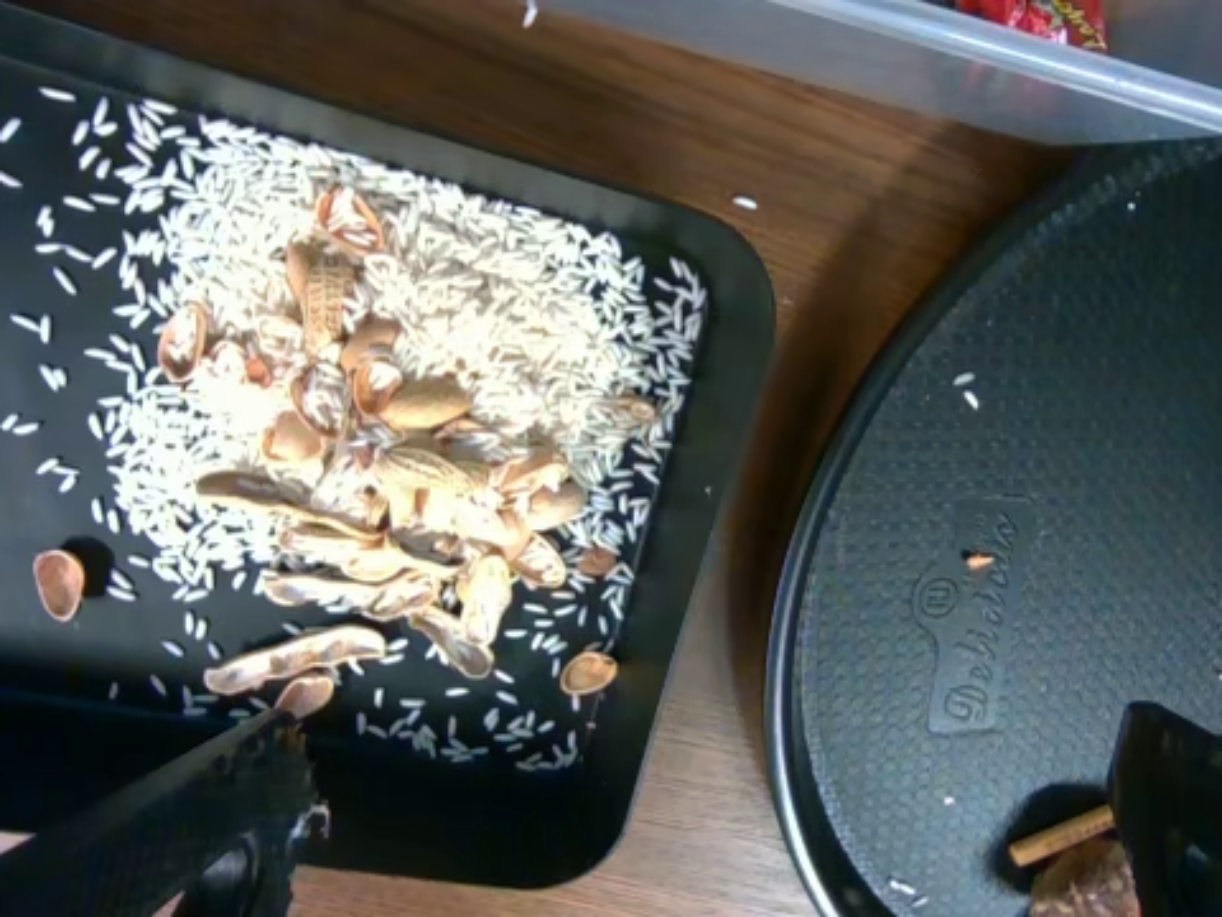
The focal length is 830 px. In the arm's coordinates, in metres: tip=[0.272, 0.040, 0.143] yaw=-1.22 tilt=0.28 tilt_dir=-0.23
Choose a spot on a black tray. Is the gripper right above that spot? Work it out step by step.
Black tray: pixel (1215, 551)
Spot straight below the gripper: (633, 460)
Error right in the image ≈ 0.200 m
Error up in the image ≈ -0.037 m
Image right, in the arm's axes = (cos(yaw), sin(yaw)) = (cos(-1.22), sin(-1.22)) = (0.344, -0.939)
Image up, in the arm's axes = (-sin(yaw), cos(yaw)) = (0.939, 0.344)
Move = error right × image right + error up × image up = 0.200 × (0.344, -0.939) + (-0.037) × (0.939, 0.344) = (0.034, -0.201) m
Goal = tip + move = (0.272, 0.040) + (0.034, -0.201) = (0.306, -0.161) m
Distance to move = √(0.034² + (-0.201)²) = 0.204 m
Lined up (within 0.02 m)? 0.204 ≥ 0.02, so no
